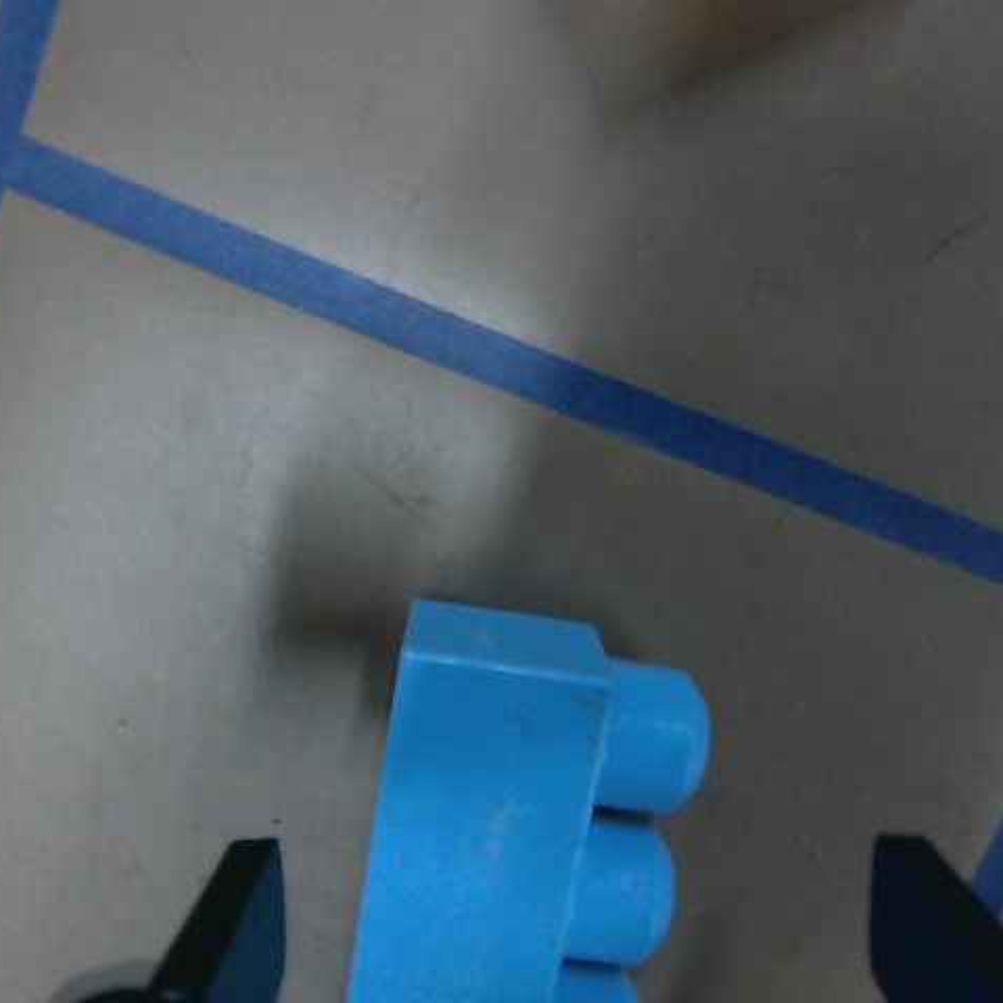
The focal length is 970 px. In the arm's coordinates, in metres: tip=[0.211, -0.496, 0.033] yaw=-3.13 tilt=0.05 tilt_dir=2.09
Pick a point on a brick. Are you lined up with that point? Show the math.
Brick: pixel (504, 815)
Spot straight below the gripper: (578, 823)
Gap right in the picture ≈ -0.013 m
Gap up in the picture ≈ 0.002 m
Picture right, in the arm's axes = (cos(yaw), sin(yaw)) = (cos(-3.13), sin(-3.13)) = (-1.000, -0.012)
Picture up, in the arm's axes = (-sin(yaw), cos(yaw)) = (0.012, -1.000)
Move = gap right * picture right + gap up * picture up = -0.013 * (-1.000, -0.012) + 0.002 * (0.012, -1.000) = (0.013, -0.002) m
Target = tip + move = (0.211, -0.496) + (0.013, -0.002) = (0.224, -0.498) m
Distance to move = sqrt(0.013^2 + (-0.002)^2) = 0.013 m
Lined up (within 0.02 m)? 0.013 < 0.02, so yes
